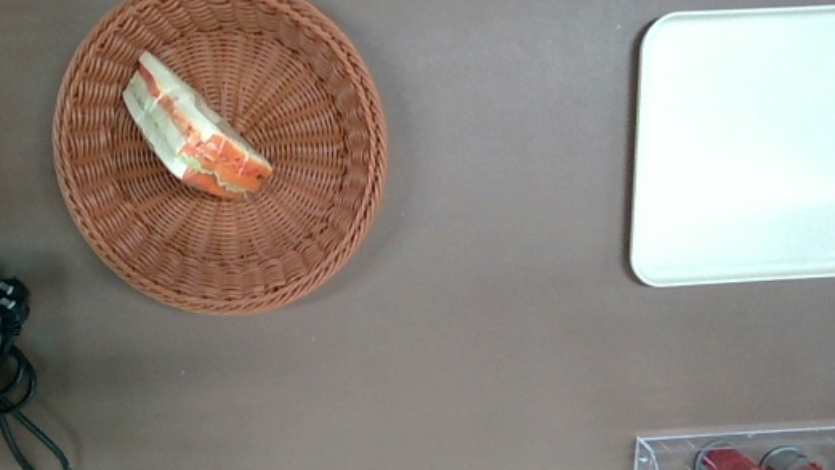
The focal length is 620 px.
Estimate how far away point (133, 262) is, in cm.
57.6
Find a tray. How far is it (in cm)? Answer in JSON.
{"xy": [750, 114], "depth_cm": 61.1}
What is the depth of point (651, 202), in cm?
62.6
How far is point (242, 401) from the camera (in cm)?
65.5
